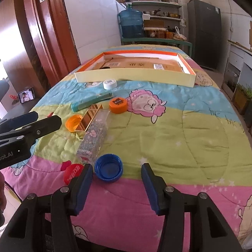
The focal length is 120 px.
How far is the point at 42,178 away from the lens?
0.120 m

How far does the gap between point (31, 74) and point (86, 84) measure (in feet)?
1.413

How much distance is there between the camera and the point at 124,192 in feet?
0.355

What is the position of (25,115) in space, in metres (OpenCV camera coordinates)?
(-0.167, -0.022, 0.146)

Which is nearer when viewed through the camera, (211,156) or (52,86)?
(211,156)

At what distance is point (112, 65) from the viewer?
0.350 m

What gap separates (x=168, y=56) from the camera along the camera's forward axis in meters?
0.379

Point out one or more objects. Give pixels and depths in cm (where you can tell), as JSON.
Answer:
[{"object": "gold box", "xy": [89, 119], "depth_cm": 16.7}, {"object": "red cap", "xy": [73, 172], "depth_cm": 11.4}, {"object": "upturned blue cap", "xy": [108, 167], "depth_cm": 12.4}, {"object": "clear glitter box", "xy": [93, 135]}, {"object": "orange lid", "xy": [118, 104], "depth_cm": 18.6}]

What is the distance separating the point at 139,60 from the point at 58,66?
320 mm

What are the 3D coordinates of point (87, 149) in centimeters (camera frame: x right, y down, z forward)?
(-4.3, 2.7, 12.7)

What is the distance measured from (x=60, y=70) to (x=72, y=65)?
0.056 meters

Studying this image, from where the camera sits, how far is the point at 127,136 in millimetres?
158

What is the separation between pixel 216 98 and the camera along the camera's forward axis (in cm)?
20.7

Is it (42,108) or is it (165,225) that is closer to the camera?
(165,225)

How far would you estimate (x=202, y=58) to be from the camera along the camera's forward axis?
1.685 metres

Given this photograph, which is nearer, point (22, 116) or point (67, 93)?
point (22, 116)

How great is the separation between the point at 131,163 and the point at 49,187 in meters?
0.109

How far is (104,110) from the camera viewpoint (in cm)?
17.5
